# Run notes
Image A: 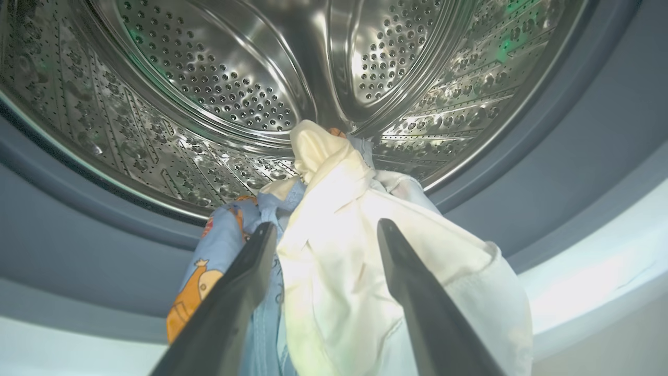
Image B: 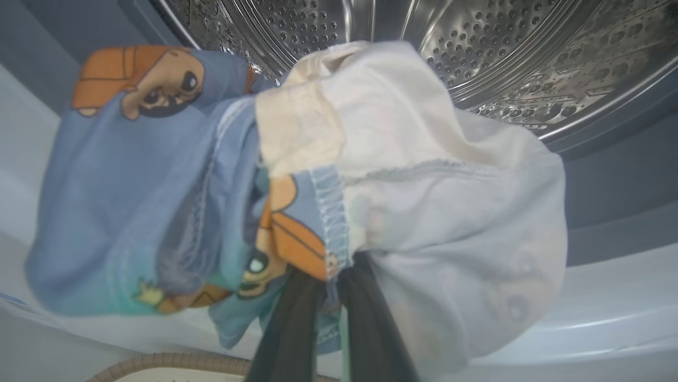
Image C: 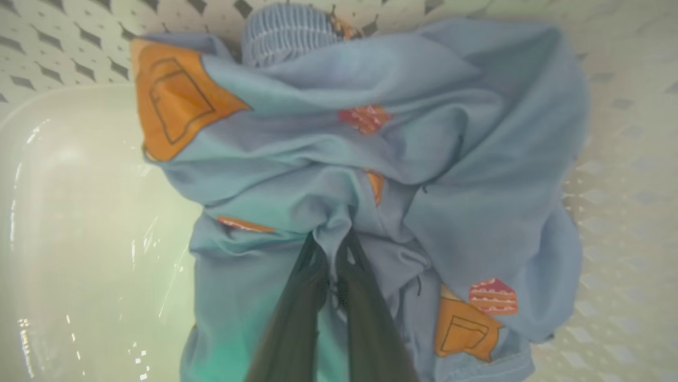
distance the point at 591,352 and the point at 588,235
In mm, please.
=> 86 millimeters
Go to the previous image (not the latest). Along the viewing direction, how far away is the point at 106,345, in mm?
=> 203 millimeters
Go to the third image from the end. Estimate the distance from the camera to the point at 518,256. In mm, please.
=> 133 millimeters
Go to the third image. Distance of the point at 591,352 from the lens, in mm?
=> 152 millimeters
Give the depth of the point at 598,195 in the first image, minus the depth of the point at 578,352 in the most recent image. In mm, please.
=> -42 millimeters
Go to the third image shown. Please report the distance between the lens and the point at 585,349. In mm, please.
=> 153 millimeters
